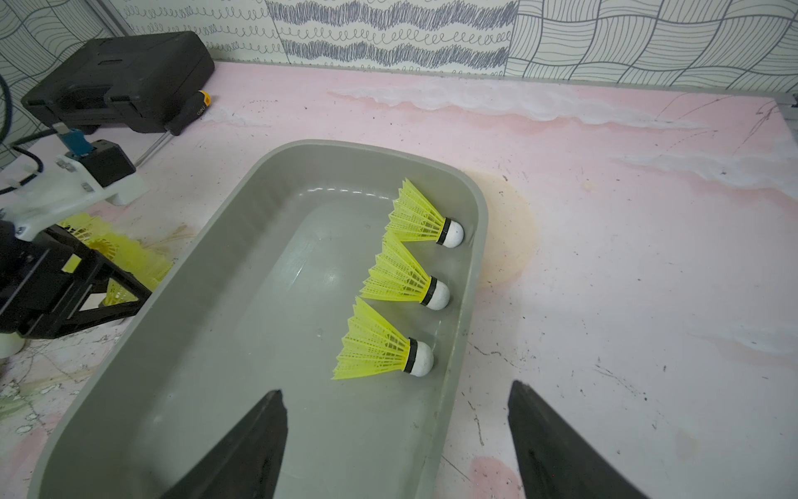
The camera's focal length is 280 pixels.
1. How far sideways must you move the gripper to be aligned with the near-end shuttlecock at x=417, y=221? Use a full sentence.
Lining my fingers up with the near-end shuttlecock at x=417, y=221 takes a sideways move of 1.9 centimeters to the right.
2. Please say if the neon-yellow shuttlecock at x=134, y=258 is on the left or right of the tool. Use a full sentence.
The neon-yellow shuttlecock at x=134, y=258 lies to the gripper's left.
3. How much further along its pointing direction must the tool tip go to reach the level of the near-end shuttlecock at x=417, y=221? Use a full sentence.
Projected onto the approach axis, the distance from the fingertips to the near-end shuttlecock at x=417, y=221 comes to 19.1 centimeters.
4. The neon-yellow shuttlecock at x=134, y=258: still ahead of the fingertips after they advance 10 centimeters in the direction they face?
yes
